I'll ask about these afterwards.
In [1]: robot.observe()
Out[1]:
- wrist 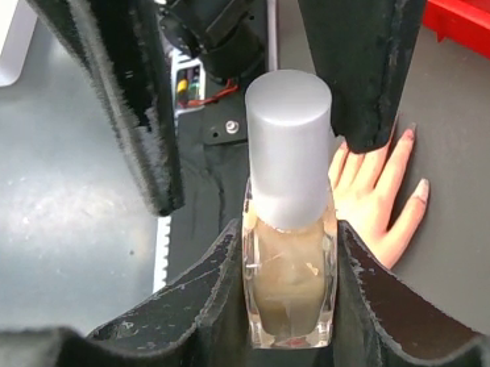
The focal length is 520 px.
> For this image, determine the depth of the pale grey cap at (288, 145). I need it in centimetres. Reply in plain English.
Somewhere near 9 cm.
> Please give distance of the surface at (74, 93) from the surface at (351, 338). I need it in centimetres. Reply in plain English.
approx 61 cm
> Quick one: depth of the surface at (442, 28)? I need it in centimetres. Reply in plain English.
The depth is 46 cm.
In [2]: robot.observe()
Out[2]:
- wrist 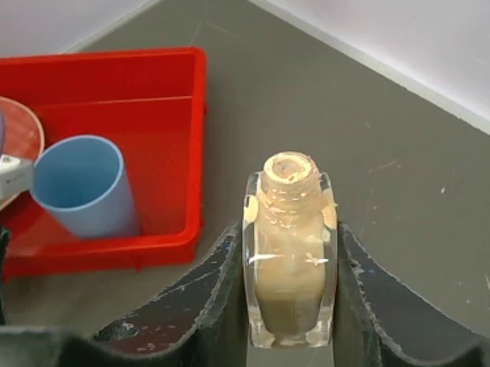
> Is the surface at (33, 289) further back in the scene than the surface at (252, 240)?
Yes.
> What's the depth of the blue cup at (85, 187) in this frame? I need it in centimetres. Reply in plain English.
Around 57 cm.
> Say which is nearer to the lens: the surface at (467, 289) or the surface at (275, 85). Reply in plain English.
It's the surface at (467, 289).
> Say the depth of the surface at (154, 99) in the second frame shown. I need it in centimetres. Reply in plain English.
74 cm or so.
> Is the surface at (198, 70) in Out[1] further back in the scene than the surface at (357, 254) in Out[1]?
Yes.
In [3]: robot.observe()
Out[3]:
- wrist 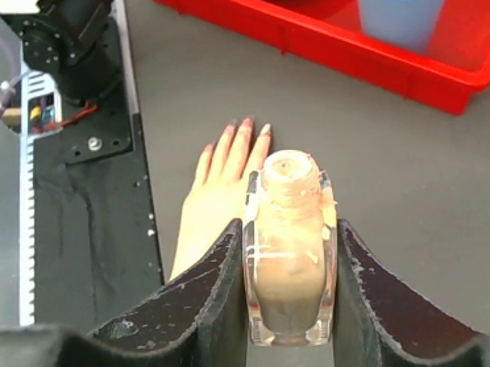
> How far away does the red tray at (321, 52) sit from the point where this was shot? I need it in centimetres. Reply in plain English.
Somewhere near 53 cm.
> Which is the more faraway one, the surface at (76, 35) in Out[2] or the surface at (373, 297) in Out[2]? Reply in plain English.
It would be the surface at (76, 35) in Out[2].
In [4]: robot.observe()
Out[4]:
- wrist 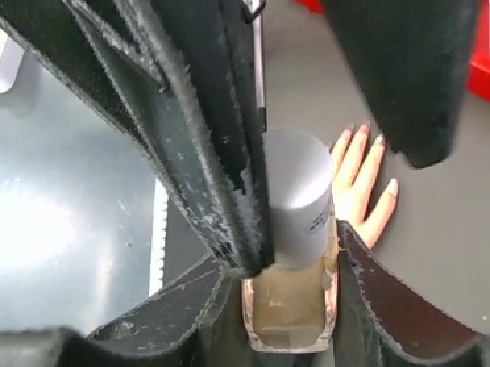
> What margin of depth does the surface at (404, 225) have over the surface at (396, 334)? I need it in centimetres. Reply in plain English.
by 42 cm
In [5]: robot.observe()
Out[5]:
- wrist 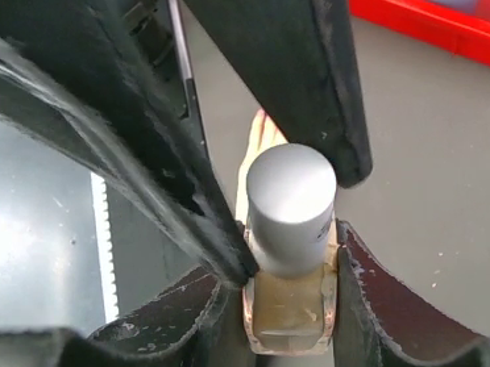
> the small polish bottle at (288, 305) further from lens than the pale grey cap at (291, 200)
Yes.
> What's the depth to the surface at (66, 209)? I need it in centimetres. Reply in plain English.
Close to 57 cm.
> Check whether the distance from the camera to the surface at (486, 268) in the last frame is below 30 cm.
No.
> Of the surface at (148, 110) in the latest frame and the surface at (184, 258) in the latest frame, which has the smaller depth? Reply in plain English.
The surface at (148, 110) in the latest frame.
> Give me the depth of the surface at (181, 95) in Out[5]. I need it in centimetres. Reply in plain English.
Somewhere near 57 cm.
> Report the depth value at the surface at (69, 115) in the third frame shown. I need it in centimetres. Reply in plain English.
Somewhere near 58 cm.
